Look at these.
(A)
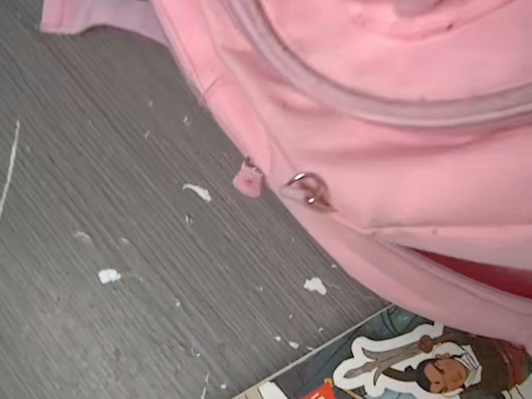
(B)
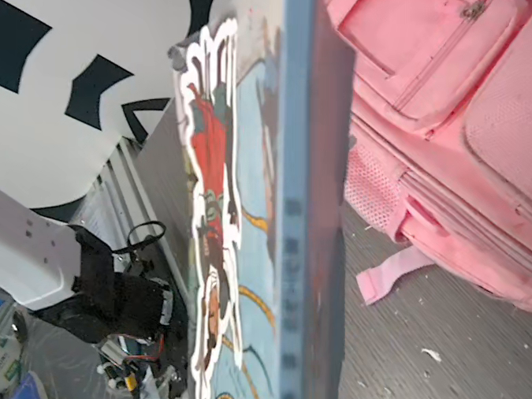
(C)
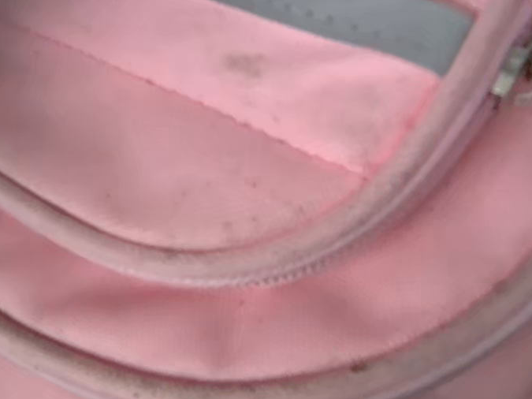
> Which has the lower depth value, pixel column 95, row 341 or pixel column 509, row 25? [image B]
pixel column 509, row 25
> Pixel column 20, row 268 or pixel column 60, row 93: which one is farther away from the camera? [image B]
pixel column 60, row 93
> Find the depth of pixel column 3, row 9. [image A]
31.3 cm
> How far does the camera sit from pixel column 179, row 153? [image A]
28.2 cm
